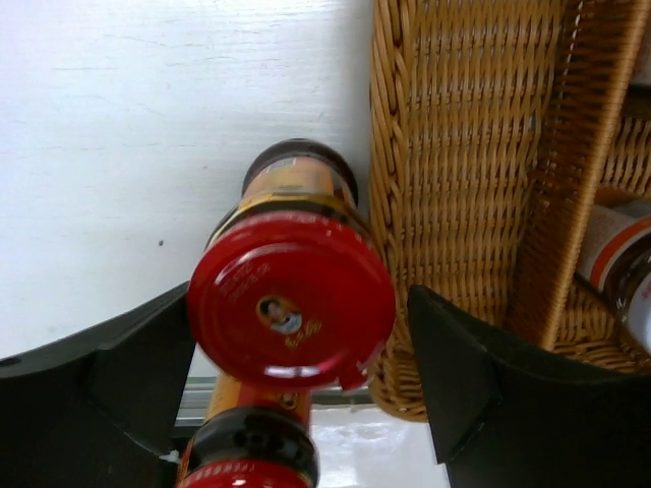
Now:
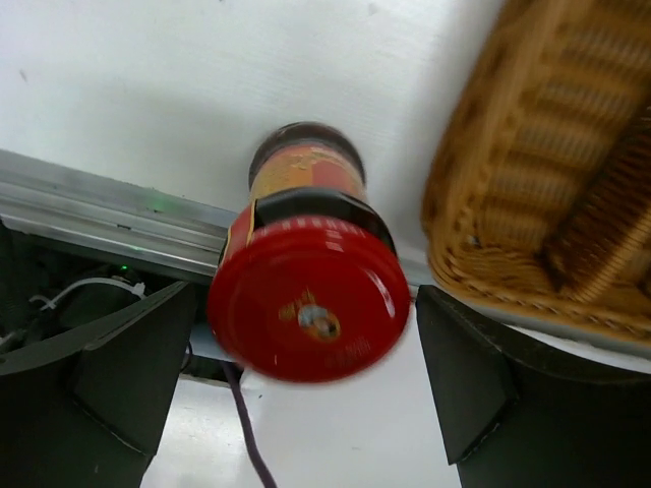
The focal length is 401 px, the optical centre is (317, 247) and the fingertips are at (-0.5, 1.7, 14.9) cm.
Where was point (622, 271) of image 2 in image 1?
[558, 332]
